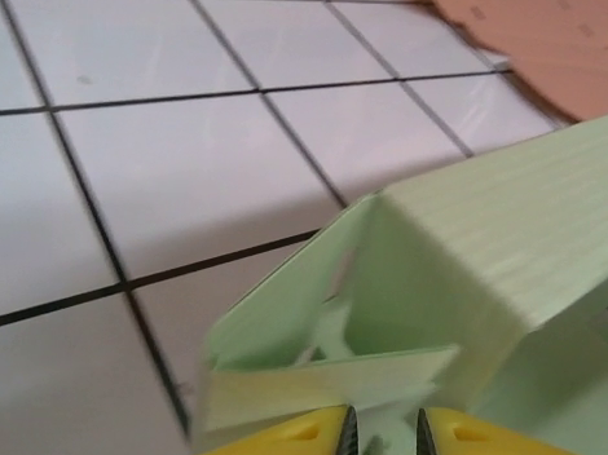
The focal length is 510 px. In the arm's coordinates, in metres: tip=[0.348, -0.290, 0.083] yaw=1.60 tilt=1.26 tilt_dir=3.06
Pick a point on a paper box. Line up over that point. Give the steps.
Paper box: at (453, 290)
Going straight down, the gripper lands at: (388, 430)
Gap right in the picture ≈ 0.002 m
Gap up in the picture ≈ 0.013 m
Picture right, in the arm's axes = (cos(yaw), sin(yaw)) = (cos(1.60), sin(1.60)) = (-0.029, 1.000)
Picture up, in the arm's axes = (-sin(yaw), cos(yaw)) = (-1.000, -0.029)
Move = gap right × picture right + gap up × picture up = 0.002 × (-0.029, 1.000) + 0.013 × (-1.000, -0.029) = (-0.013, 0.002) m
Target = tip + move = (0.348, -0.290) + (-0.013, 0.002) = (0.335, -0.288) m
Length of the move = √((-0.013)² + 0.002²) = 0.013 m
Lined up already (within 0.02 m)? 0.013 < 0.02, so yes
